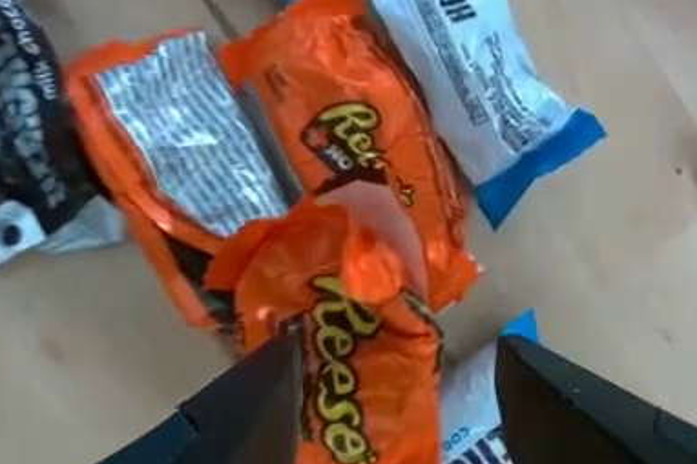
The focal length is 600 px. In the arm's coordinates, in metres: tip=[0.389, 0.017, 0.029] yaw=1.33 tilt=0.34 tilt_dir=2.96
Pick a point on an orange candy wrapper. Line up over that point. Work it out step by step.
Orange candy wrapper: at (311, 269)
Where the gripper would land: (413, 358)
Offset right in the picture ~ -0.021 m
Offset up in the picture ~ 0.018 m
Picture right, in the arm's axes = (cos(yaw), sin(yaw)) = (cos(1.33), sin(1.33)) = (0.238, 0.971)
Picture up, in the arm's axes = (-sin(yaw), cos(yaw)) = (-0.971, 0.238)
Move = offset right * picture right + offset up * picture up = -0.021 * (0.238, 0.971) + 0.018 * (-0.971, 0.238) = (-0.022, -0.016) m
Target = tip + move = (0.389, 0.017) + (-0.022, -0.016) = (0.367, 0.001) m
Length of the move = sqrt((-0.022)**2 + (-0.016)**2) = 0.027 m
Lined up already (within 0.02 m)? 0.027 >= 0.02, so no
